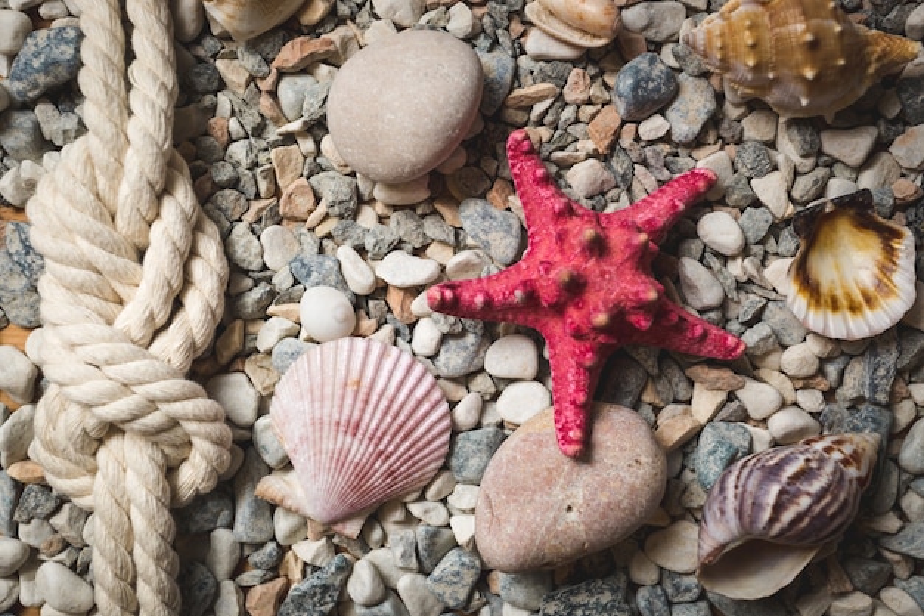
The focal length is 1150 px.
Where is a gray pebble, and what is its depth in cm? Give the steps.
Pixel: (250, 502)
Edges: (248, 448), (253, 542)
Apparent span = sqrt((253 - 248)^2 + (542 - 448)^2) = 94 px
Physical span: about 2.7 cm
Depth = focal length * physical span / apparent span = 1150 * 2.7 / 94 = 33.0 cm
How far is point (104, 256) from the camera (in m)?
0.310
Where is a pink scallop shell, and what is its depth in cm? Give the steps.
Pixel: (359, 426)
Edges: (349, 519), (366, 339)
Apparent span = sqrt((366 - 349)^2 + (519 - 339)^2) = 181 px
Physical span: about 5.1 cm
Depth = focal length * physical span / apparent span = 1150 * 5.1 / 181 = 32.4 cm
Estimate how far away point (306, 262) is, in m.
0.334
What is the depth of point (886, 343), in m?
0.327
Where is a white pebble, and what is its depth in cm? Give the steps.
Pixel: (406, 269)
Edges: (377, 268), (439, 272)
Apparent span = sqrt((439 - 377)^2 + (272 - 268)^2) = 62 px
Physical span: about 1.8 cm
Depth = focal length * physical span / apparent span = 1150 * 1.8 / 62 = 33.4 cm
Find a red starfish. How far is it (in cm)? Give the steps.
Pixel: (586, 284)
Edges: (509, 136), (622, 343)
Apparent span = sqrt((622 - 509)^2 + (343 - 136)^2) = 236 px
Physical span: about 6.4 cm
Depth = focal length * physical span / apparent span = 1150 * 6.4 / 236 = 31.2 cm
